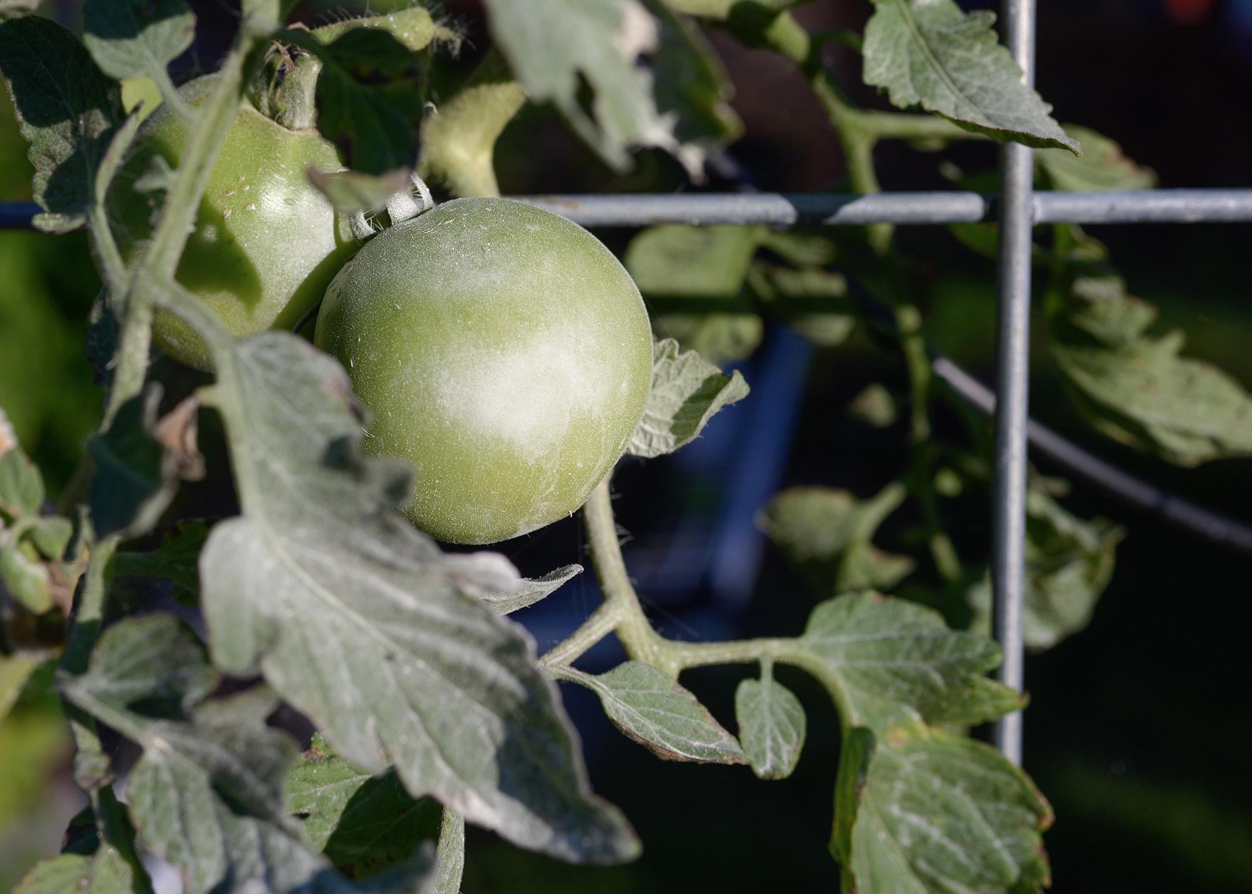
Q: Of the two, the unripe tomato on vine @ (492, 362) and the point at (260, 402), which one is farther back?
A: unripe tomato on vine @ (492, 362)
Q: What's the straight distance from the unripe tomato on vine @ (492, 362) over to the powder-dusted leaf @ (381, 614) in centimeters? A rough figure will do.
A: 6
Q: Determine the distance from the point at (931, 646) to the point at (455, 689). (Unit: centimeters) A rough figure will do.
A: 17
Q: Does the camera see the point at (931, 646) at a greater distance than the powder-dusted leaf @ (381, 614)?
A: Yep.
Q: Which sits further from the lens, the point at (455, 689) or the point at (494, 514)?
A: point at (494, 514)
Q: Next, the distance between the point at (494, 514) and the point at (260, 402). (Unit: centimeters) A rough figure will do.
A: 7
